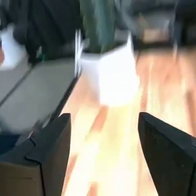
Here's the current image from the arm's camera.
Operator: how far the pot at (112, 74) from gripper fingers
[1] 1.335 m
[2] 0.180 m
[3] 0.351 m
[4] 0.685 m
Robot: 3
